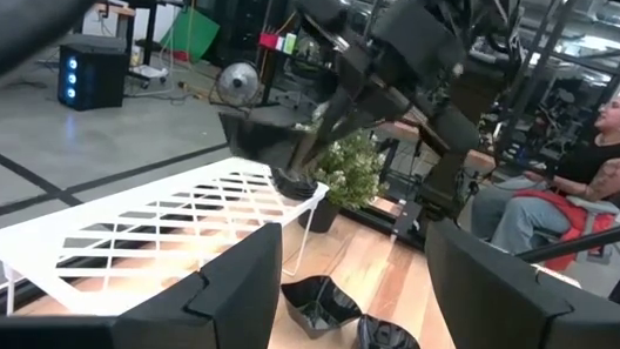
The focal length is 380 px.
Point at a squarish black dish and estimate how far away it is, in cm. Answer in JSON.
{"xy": [323, 308], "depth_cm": 49.6}
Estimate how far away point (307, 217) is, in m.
0.684
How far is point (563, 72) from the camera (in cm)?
339.5
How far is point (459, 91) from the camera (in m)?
0.591
